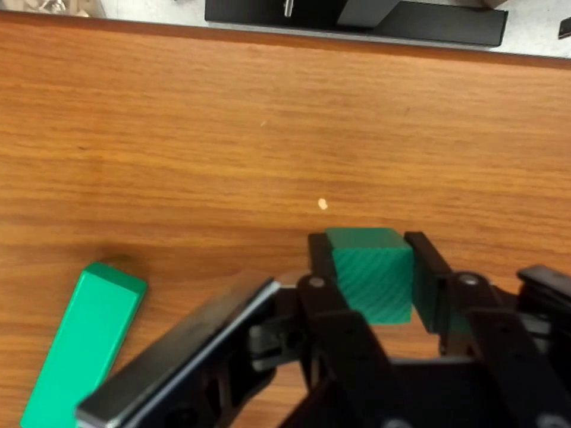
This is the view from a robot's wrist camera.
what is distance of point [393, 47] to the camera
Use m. About 0.207 meters.
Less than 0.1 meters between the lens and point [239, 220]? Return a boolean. false
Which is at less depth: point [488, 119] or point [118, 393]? The closer one is point [118, 393].
